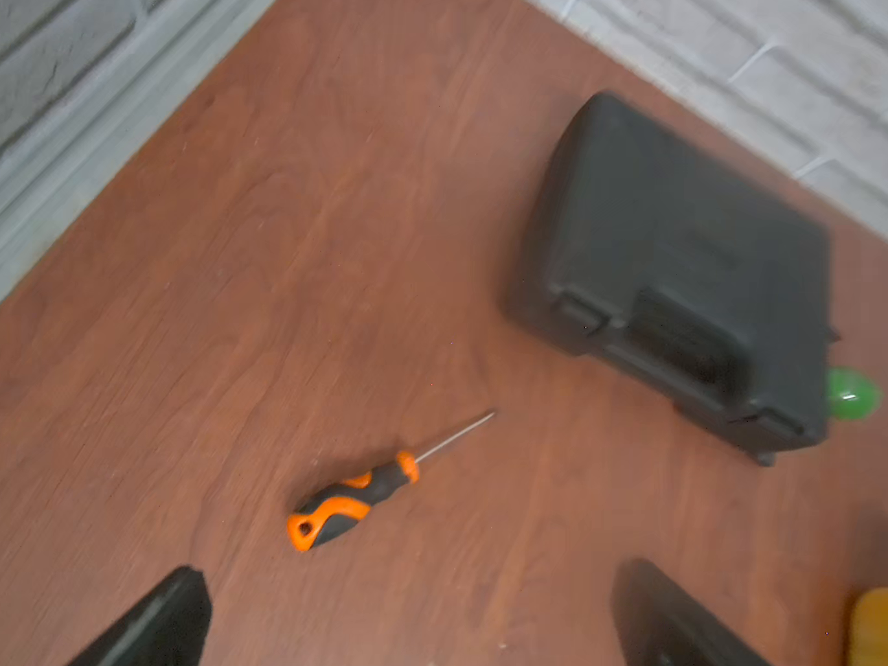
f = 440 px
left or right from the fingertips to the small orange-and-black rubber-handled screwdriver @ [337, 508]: Left.
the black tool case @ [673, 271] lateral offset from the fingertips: Right by 18 cm.
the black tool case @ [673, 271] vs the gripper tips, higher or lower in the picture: Higher.
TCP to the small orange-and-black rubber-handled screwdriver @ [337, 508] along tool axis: 11 cm.
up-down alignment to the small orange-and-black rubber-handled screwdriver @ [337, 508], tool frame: Down by 11 cm.
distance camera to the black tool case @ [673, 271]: 30 cm.
